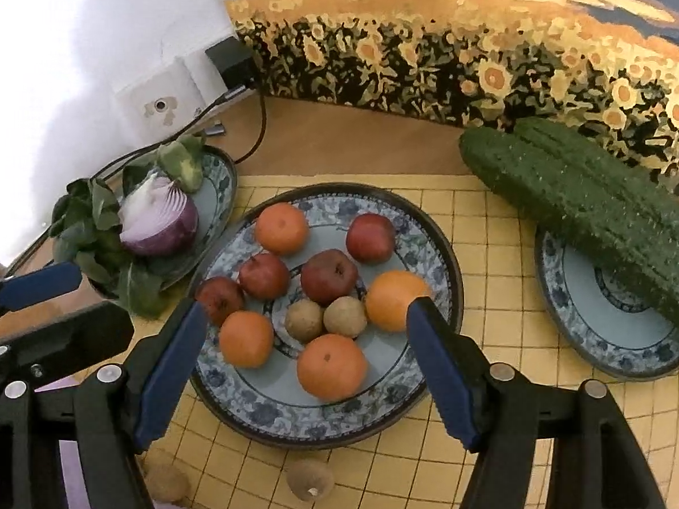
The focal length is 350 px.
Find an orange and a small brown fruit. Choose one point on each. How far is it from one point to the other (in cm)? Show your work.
Orange: pixel (394, 289), depth ≈ 17.1 cm
Small brown fruit: pixel (305, 315), depth ≈ 18.6 cm
Offset across the image ≈ 4.8 cm
Depth offset = 18.6 − 17.1 = 1.5 cm
Straight-line distance = √(offset across the image² + depth offset²) = √(4.8² + 1.5²) = 5.0 cm
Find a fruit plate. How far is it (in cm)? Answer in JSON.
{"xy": [264, 402], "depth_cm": 17.7}
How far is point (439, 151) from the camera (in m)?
0.27
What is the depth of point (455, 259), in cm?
18.4
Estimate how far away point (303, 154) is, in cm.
32.3
